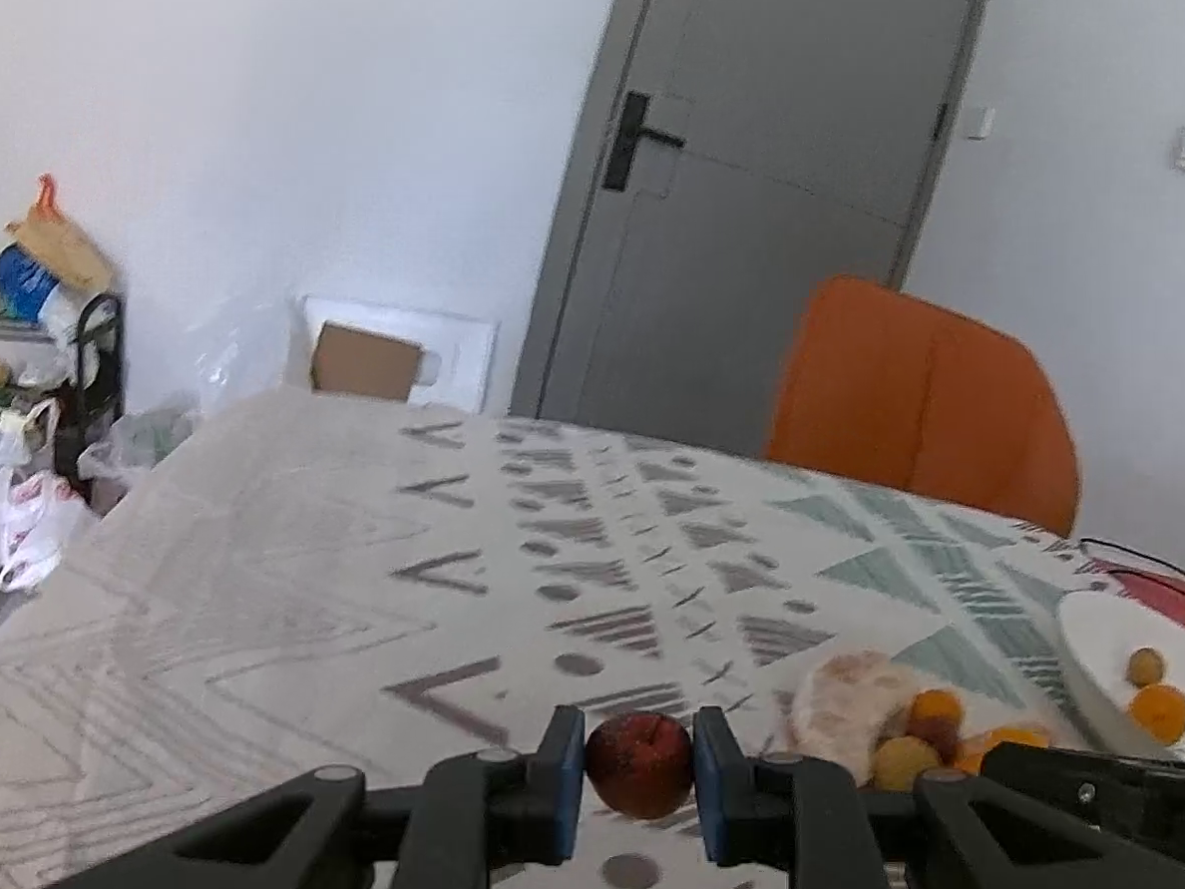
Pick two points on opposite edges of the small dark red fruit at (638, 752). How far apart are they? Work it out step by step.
Physical size ≈ 2.0 cm
Opposite edges: (638, 712), (638, 819)
Size in pixels = 819 - 712 = 107 px
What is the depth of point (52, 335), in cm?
117.4
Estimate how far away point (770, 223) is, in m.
1.624
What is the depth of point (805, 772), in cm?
9.8
